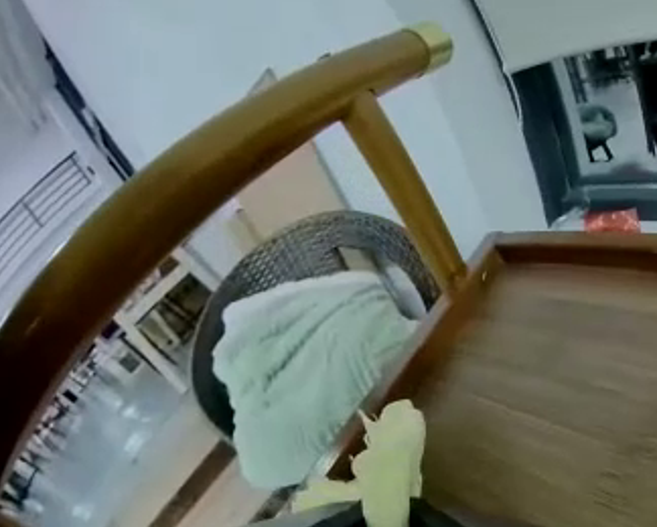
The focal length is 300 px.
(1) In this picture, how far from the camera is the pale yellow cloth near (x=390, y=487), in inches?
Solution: 3.3in
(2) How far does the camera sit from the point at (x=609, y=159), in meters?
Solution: 0.982m
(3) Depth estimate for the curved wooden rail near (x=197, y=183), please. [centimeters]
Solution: 10.2cm
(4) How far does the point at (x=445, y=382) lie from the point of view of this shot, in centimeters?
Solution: 12.5cm
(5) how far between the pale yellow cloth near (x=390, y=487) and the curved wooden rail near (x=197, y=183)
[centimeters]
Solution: 12.0cm
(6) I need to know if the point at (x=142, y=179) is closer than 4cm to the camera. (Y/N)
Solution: N
